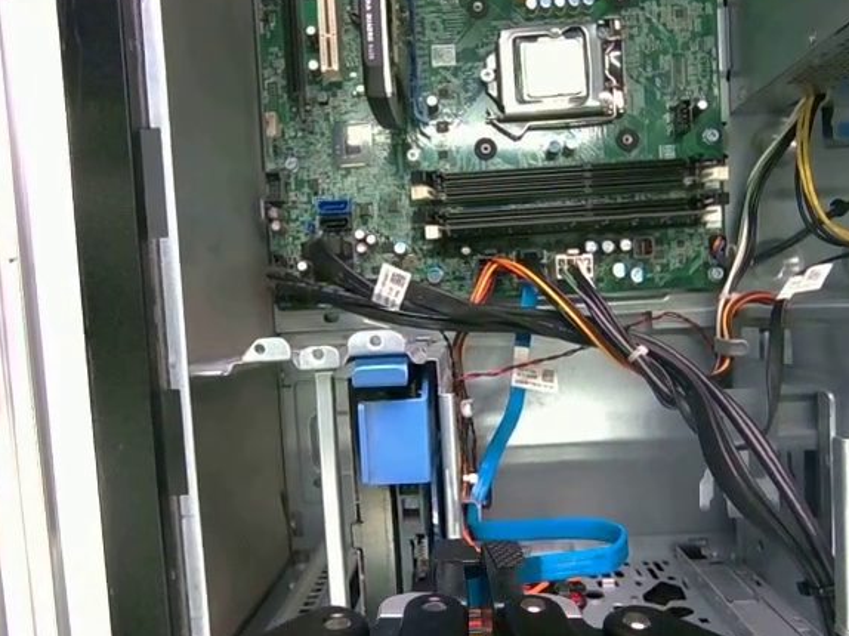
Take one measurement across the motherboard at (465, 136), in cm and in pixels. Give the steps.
Actual size: about 24.5 cm
Edge pixels: (264, 136), (722, 136)
Size in the image = 722 - 264 = 458 px
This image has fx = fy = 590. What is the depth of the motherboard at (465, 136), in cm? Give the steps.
Distance = focal length * actual size / size in the image = 590 * 24.5 / 458 = 31.6 cm
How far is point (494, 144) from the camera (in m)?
0.313
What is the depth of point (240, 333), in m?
0.270
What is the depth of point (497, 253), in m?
0.311
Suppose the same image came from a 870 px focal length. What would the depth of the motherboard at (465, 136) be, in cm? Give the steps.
Distance = focal length * actual size / size in the image = 870 * 24.5 / 458 = 46.5 cm
